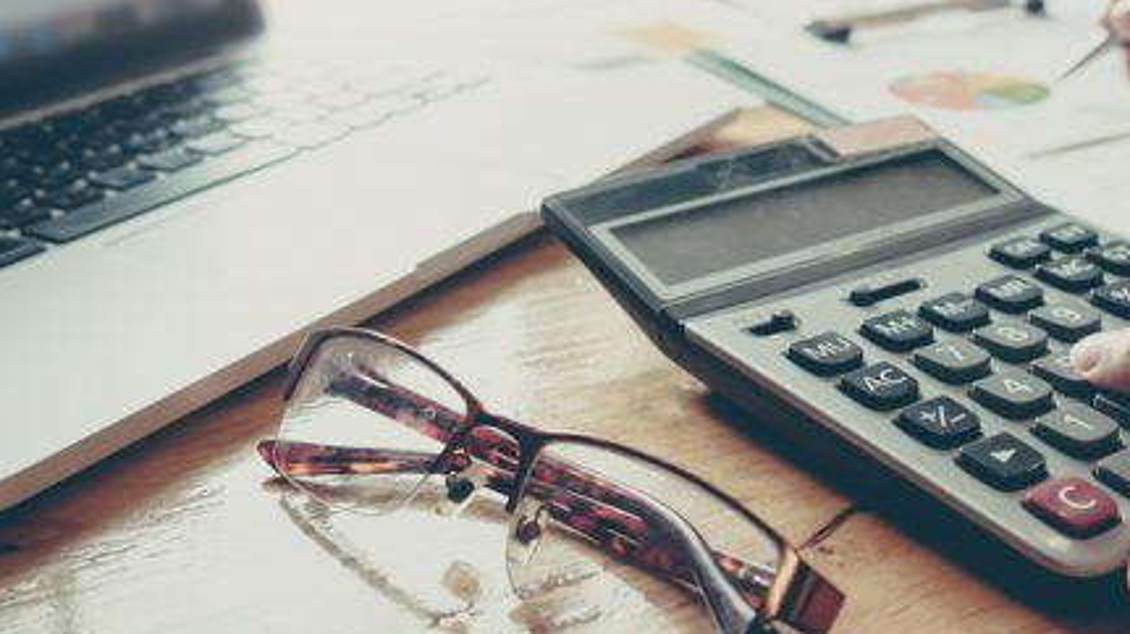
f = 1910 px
The distance between the camera and the eyeglasses near (567, 517) comes out to 40.2cm.
The distance from the camera to the eyeglass frame near (777, 596) is 36.8cm.
The calculator near (905, 326) has a depth from the camera of 43.8cm.
The real-world distance between the eyeglasses near (567, 517) and the calculator near (905, 326) is approximately 9.1cm.
